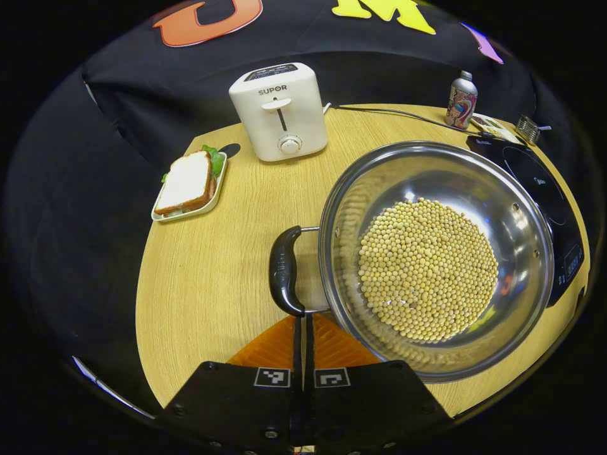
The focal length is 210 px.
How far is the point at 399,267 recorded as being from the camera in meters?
0.191

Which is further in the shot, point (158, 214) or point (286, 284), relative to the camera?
point (158, 214)

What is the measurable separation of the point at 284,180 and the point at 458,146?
24.4cm

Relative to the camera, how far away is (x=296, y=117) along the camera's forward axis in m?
0.237

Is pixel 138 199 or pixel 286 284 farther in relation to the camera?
pixel 138 199

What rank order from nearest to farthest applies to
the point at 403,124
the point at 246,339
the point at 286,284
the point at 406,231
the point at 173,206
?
the point at 286,284
the point at 246,339
the point at 406,231
the point at 173,206
the point at 403,124

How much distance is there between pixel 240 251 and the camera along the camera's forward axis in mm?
238

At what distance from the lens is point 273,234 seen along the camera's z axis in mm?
244

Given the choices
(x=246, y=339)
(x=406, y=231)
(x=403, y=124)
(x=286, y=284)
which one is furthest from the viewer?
(x=403, y=124)

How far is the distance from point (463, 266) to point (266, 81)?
1.111ft

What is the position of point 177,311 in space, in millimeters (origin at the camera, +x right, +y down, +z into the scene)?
(-164, 121, 204)

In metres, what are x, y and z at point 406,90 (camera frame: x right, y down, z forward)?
(0.268, -0.415, 0.366)

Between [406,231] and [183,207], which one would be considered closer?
[406,231]

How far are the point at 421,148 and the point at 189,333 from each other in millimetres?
362

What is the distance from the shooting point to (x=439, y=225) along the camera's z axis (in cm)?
20.4

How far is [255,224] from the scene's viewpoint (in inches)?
10.06

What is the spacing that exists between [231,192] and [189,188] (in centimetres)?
6.8

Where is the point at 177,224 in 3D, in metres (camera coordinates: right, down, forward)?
(-0.206, -0.007, 0.284)

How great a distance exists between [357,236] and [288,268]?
91mm

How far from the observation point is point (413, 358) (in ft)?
0.391

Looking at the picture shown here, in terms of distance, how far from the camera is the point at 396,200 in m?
0.222

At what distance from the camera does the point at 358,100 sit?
409 millimetres

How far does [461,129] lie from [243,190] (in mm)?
491
